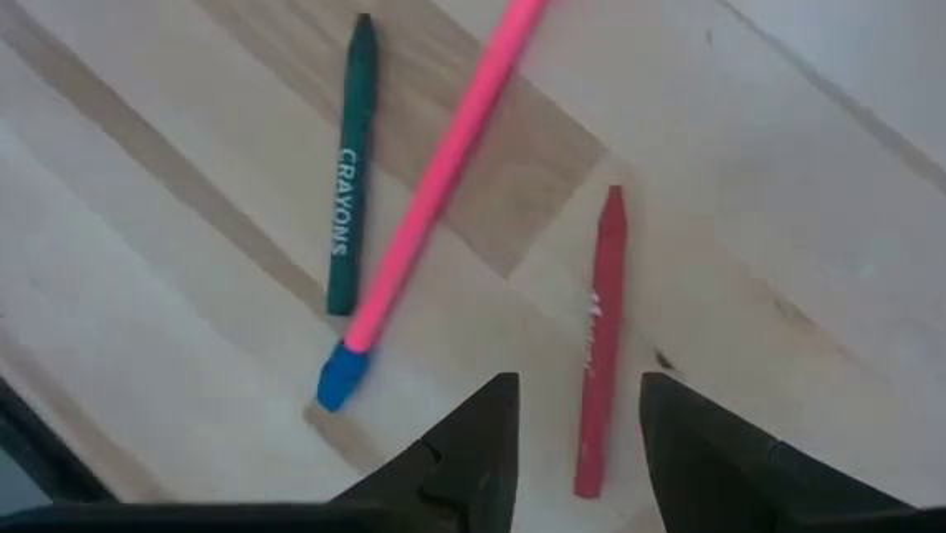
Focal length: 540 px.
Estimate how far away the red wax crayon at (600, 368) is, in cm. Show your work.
Physical span ≈ 9.0 cm
Edge pixels: (589, 498), (617, 186)
Span in pixels = √((617 - 589)² + (498 - 186)²) = 313 px
Depth = focal length × physical span / span in pixels = 540 × 9.0 / 313 = 15.5 cm
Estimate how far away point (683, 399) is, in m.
0.091
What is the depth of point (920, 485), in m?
0.134
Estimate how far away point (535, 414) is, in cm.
16.1
